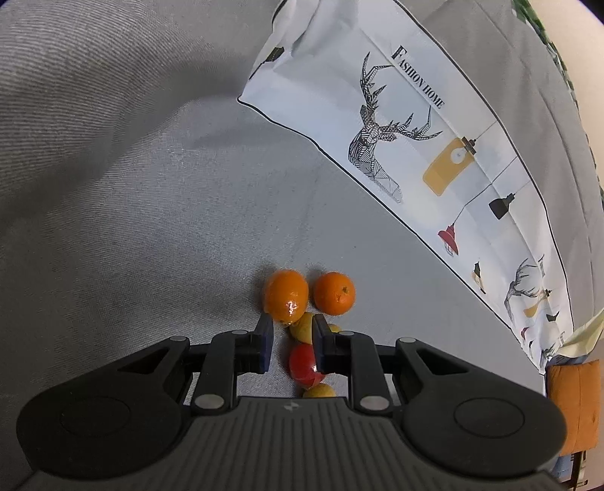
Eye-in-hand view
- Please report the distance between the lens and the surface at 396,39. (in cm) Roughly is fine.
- 31 cm.
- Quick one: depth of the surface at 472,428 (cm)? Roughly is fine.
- 4 cm.
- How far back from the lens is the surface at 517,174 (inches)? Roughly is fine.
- 17 in.
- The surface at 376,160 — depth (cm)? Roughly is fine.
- 42 cm.
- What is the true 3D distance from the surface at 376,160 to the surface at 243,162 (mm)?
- 253 mm.
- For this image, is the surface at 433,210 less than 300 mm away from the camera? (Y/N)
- N.
